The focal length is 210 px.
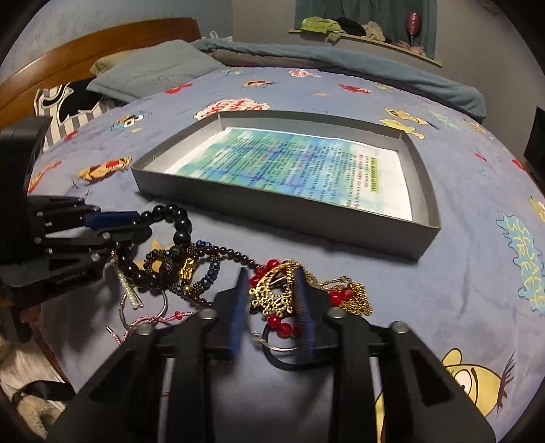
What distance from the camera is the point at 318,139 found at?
0.903 ft

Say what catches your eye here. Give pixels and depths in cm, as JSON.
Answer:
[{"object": "pillow", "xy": [153, 72], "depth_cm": 64.0}, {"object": "box", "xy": [307, 211], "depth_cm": 13.8}]

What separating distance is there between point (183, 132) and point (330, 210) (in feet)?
0.797

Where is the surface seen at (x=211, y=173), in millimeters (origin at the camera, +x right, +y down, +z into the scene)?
(-66, -56, 228)

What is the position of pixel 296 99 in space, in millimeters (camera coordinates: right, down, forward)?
(66, -301, 444)

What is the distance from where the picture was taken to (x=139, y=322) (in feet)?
0.395

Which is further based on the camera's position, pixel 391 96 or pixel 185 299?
pixel 391 96

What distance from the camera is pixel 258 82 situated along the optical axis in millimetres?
617

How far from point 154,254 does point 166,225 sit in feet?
0.105

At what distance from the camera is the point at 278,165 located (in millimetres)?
231

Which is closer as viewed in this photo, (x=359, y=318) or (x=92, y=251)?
(x=359, y=318)

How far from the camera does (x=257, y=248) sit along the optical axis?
0.497 feet

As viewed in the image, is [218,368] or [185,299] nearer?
[218,368]

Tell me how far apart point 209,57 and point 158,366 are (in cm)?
140.2

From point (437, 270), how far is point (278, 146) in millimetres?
233

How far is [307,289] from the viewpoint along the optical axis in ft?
0.326

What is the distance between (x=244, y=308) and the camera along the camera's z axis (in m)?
0.094

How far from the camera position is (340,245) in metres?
0.146
